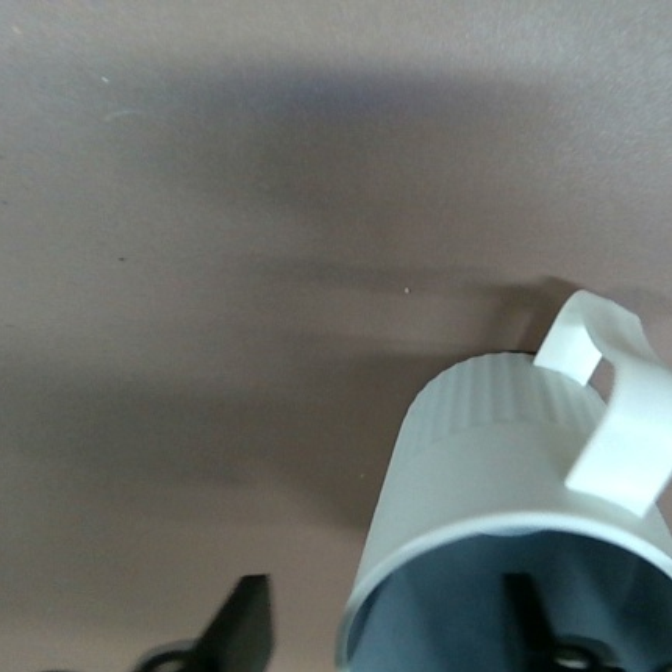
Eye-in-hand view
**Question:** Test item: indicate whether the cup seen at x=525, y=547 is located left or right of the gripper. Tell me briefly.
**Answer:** To line up with the cup seen at x=525, y=547, the gripper must shift right.

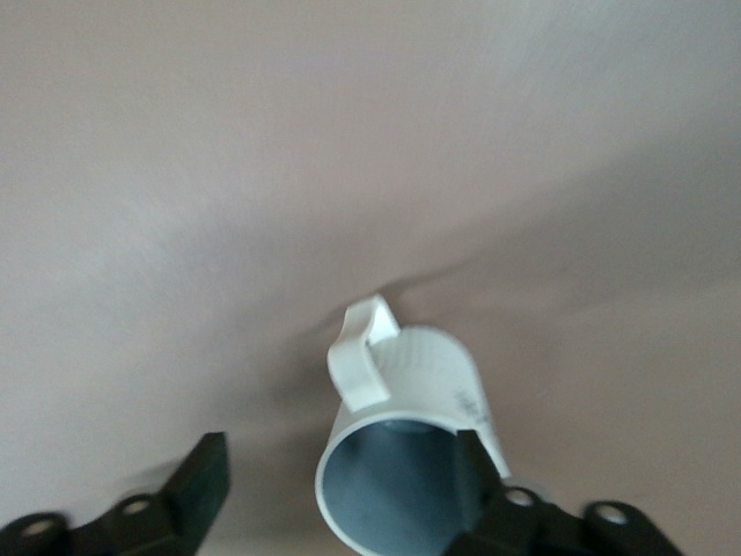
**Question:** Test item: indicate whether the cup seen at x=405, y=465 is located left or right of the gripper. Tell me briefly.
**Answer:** To line up with the cup seen at x=405, y=465, the gripper must shift right.

